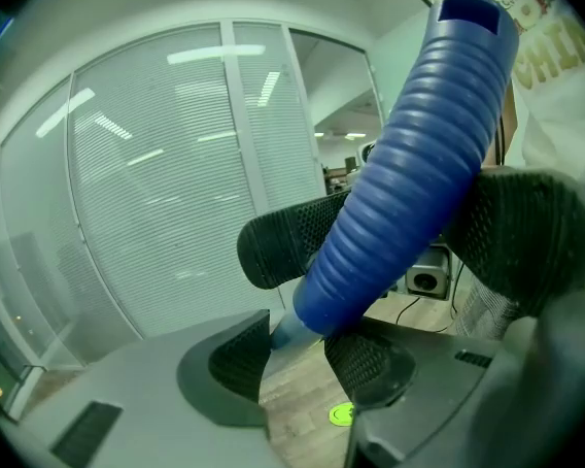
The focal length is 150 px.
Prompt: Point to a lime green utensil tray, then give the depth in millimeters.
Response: not found

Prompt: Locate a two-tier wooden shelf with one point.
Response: not in frame

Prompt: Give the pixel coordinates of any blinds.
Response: (157, 197)

